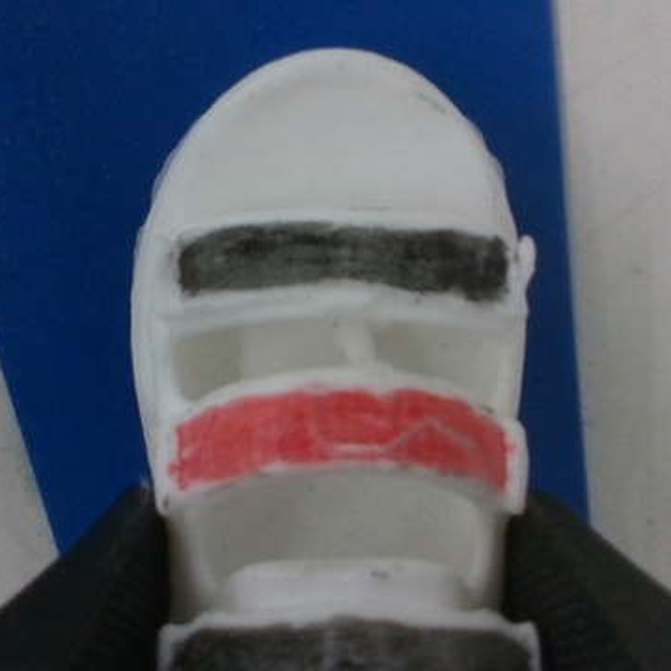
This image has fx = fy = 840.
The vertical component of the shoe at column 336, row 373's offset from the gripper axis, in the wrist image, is 4 centimeters up.
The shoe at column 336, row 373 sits 9 centimeters from the camera.
